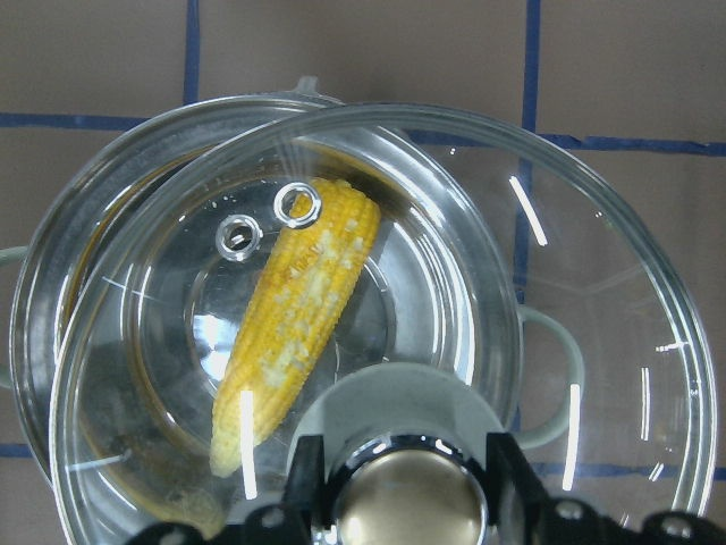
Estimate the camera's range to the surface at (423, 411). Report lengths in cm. Around 15.4 centimeters.
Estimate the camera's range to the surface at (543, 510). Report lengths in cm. Around 11.2 centimeters.
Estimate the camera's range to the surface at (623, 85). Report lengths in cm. Around 37.5 centimeters.
